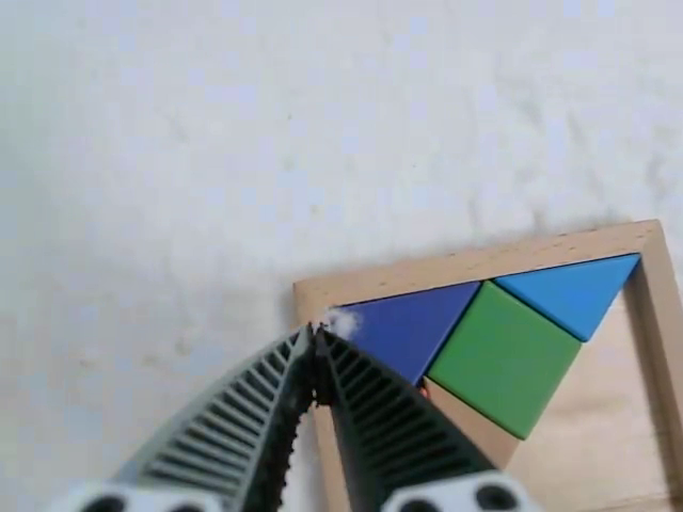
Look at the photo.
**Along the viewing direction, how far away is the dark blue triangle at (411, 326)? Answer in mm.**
About 149 mm.

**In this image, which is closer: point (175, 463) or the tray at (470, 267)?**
Point (175, 463).

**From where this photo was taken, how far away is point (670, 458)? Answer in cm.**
About 15.1 cm.

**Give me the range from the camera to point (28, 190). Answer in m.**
About 0.158 m.

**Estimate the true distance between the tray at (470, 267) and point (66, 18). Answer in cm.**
About 16.2 cm.

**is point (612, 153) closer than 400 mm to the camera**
Yes.

